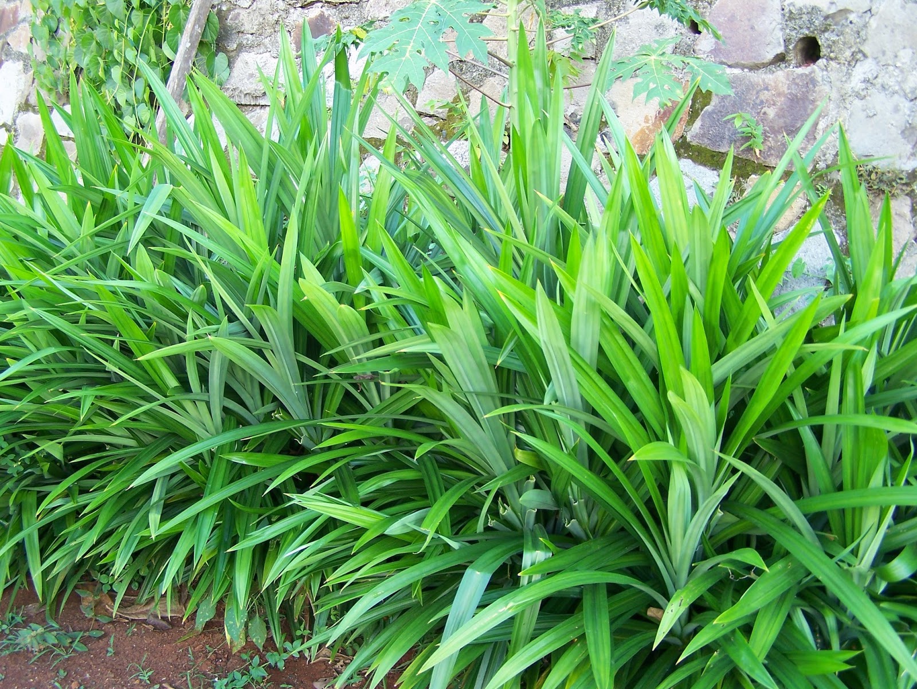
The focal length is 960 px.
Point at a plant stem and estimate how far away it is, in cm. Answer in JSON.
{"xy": [479, 90], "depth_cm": 177.4}
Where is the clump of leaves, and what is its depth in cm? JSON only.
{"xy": [667, 71], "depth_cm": 161.9}
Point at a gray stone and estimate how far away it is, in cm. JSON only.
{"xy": [765, 106], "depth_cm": 181.3}
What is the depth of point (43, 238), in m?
1.461
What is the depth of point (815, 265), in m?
1.777
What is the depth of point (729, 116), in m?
1.834
